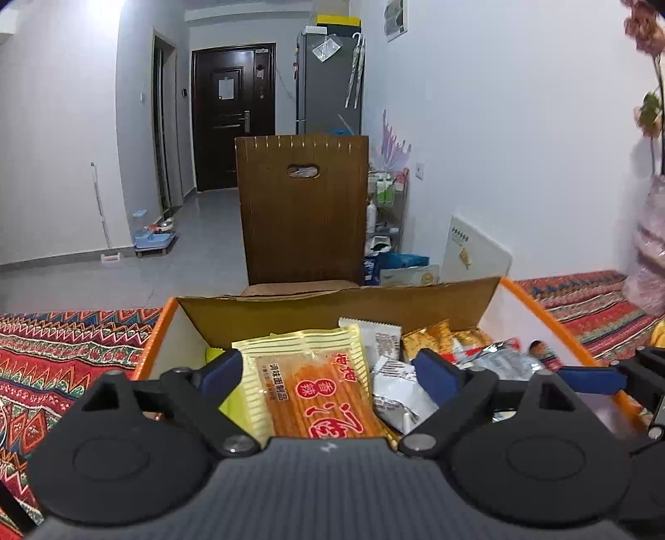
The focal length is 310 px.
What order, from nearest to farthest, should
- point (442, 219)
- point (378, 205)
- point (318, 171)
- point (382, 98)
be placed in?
point (318, 171) < point (442, 219) < point (378, 205) < point (382, 98)

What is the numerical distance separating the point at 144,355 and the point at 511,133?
1.112 metres

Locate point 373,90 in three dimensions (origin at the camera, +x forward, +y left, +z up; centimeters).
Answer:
(209.6, -32.9, 145.1)

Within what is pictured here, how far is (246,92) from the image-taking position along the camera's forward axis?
3.561 metres

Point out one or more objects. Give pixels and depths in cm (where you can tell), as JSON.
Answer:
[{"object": "grey tiled floor", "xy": [199, 232], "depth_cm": 264.4}, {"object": "dark door", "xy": [233, 111], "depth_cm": 365.7}, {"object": "mop", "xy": [99, 207], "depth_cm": 192.3}, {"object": "grey fridge", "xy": [328, 83], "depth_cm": 226.9}, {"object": "red patterned cloth", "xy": [62, 353]}]

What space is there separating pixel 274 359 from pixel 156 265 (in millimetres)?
2251

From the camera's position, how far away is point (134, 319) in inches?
12.49

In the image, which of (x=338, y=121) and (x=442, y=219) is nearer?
(x=442, y=219)

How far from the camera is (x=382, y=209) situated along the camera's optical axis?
178.0 centimetres

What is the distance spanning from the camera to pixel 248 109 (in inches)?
145.22

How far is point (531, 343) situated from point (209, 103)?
447.2 centimetres

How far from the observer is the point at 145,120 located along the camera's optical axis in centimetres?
222.0

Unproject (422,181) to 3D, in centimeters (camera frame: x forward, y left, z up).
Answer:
(152.2, -48.1, 49.5)

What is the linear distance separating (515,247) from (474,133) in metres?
0.491

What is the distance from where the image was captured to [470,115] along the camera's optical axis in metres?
1.028

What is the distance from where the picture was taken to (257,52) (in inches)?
130.29

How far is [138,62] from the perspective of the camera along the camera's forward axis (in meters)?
1.810

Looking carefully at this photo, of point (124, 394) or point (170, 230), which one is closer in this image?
point (124, 394)
